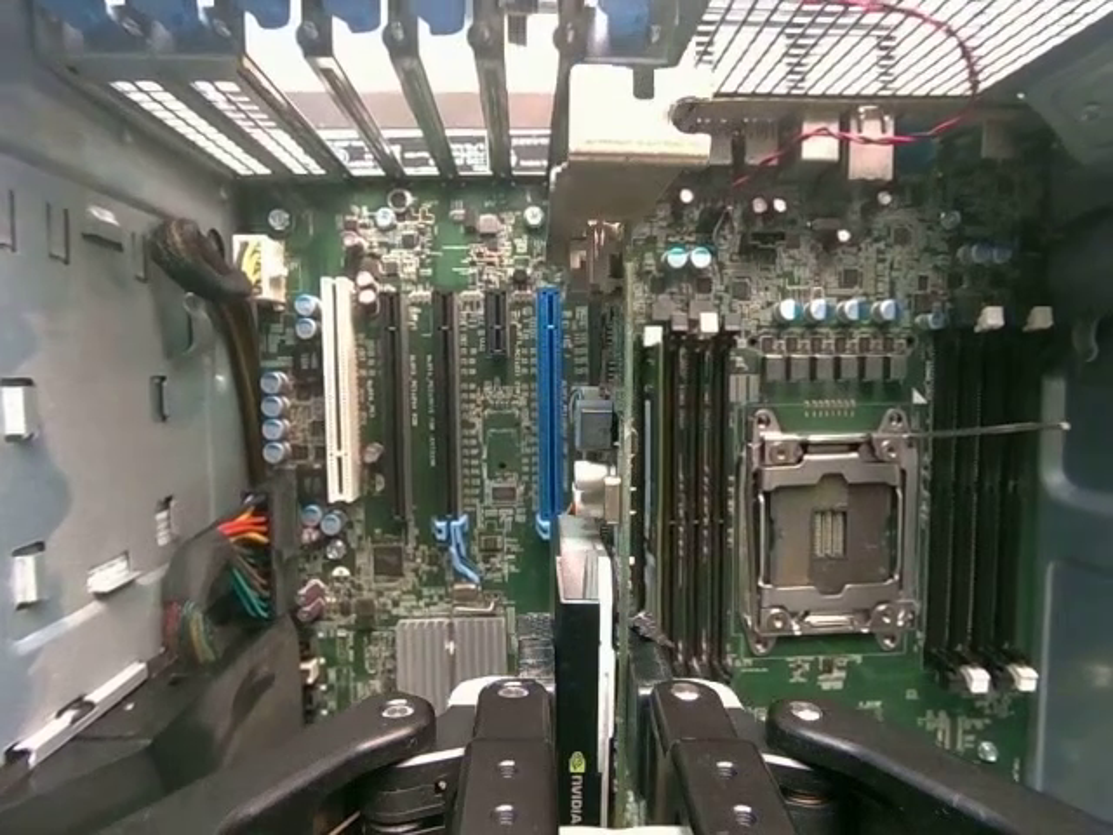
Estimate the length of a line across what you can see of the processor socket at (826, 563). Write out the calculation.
True size ≈ 8.4 cm
Edges: (826, 434), (826, 634)
Size in pixels = 634 − 434 = 200 px
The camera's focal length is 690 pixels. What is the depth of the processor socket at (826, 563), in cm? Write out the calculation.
Depth = focal length × true size ÷ size in pixels = 690 × 8.4 ÷ 200 = 29.0 cm
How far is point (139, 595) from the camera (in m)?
0.199
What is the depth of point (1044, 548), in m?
0.286
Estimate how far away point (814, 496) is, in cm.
28.2
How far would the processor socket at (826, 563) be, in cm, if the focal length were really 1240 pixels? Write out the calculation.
Depth = focal length × true size ÷ size in pixels = 1240 × 8.4 ÷ 200 = 52.1 cm
